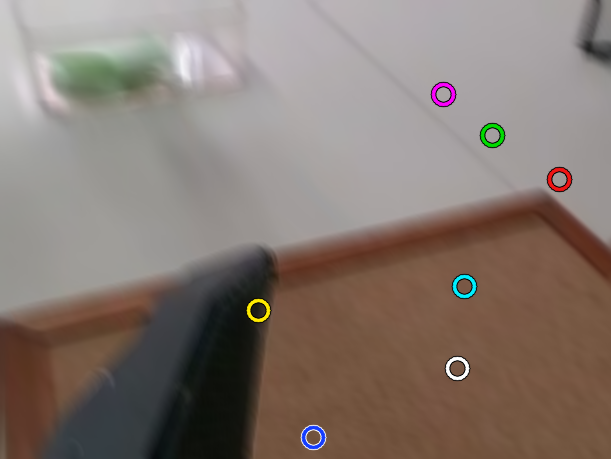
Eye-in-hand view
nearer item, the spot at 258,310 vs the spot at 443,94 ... the spot at 258,310
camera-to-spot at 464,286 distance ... 0.319 meters
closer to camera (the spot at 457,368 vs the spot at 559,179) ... the spot at 457,368
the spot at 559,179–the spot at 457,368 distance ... 0.199 meters
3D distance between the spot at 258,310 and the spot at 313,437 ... 0.170 meters
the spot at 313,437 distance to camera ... 0.251 meters
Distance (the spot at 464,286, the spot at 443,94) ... 0.237 meters
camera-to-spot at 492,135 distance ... 0.466 meters
